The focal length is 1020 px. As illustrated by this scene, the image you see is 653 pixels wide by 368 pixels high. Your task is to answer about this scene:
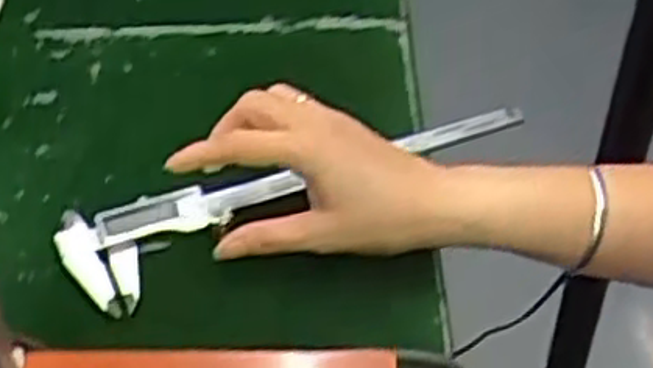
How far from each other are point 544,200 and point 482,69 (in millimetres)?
304

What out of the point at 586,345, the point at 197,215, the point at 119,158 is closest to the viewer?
the point at 197,215

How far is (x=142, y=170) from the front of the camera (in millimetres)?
623

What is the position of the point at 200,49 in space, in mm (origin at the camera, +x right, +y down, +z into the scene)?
(-88, -94, 712)

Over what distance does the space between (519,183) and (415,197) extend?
54mm

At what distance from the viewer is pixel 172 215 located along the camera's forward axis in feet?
1.864

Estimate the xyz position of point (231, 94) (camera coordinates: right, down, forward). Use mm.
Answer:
(-63, -59, 675)

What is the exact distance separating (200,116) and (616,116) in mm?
354

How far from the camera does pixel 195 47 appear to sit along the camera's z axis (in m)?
0.715

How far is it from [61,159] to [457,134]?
247mm

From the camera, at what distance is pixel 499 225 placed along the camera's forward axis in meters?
0.531

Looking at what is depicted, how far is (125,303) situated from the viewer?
527 mm

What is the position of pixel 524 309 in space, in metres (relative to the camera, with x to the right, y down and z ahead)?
(0.198, 0.126, 1.044)

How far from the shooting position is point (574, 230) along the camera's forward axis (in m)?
0.531

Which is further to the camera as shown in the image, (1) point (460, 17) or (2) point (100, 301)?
(1) point (460, 17)

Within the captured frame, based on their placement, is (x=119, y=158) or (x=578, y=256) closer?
(x=578, y=256)

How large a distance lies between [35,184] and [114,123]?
7.2cm

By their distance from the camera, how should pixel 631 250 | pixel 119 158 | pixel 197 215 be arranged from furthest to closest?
pixel 119 158 > pixel 197 215 > pixel 631 250

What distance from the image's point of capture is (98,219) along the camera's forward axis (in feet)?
1.839

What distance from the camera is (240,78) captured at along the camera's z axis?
693 mm

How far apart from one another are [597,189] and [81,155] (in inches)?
12.11

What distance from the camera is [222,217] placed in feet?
1.891
